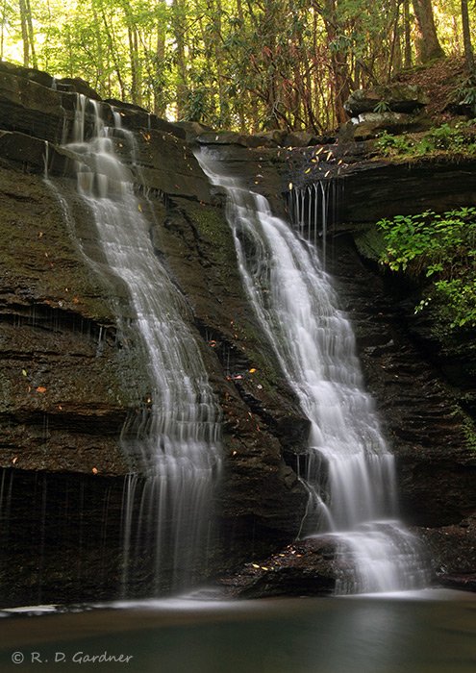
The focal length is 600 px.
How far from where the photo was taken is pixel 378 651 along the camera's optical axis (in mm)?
4703

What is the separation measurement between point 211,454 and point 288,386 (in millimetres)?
2085

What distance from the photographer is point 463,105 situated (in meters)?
12.5

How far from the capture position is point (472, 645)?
4.82 m

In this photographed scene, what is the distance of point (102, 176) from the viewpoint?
9.23m

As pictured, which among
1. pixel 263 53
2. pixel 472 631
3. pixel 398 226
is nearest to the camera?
pixel 472 631

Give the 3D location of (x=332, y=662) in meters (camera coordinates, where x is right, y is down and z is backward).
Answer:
(0.69, 2.39, -4.42)

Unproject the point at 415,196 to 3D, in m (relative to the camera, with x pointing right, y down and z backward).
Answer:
(3.25, -2.55, -11.02)

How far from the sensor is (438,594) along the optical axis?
6.54 m

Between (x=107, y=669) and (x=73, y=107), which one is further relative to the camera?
(x=73, y=107)

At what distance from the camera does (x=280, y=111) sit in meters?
16.5

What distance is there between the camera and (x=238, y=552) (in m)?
6.33

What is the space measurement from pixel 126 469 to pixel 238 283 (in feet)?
14.6

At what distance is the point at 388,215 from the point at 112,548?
8054 millimetres

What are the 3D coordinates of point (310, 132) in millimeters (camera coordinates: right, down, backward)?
(1889, -5353, -15820)

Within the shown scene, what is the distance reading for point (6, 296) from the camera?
6.16 m

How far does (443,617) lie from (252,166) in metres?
9.26

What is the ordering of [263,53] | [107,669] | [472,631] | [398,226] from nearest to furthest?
1. [107,669]
2. [472,631]
3. [398,226]
4. [263,53]

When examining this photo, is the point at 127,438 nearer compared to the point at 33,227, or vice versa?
the point at 127,438

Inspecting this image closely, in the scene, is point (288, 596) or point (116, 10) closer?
point (288, 596)

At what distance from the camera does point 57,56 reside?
1984 centimetres

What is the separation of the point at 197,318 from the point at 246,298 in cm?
157

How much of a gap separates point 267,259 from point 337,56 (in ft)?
27.7
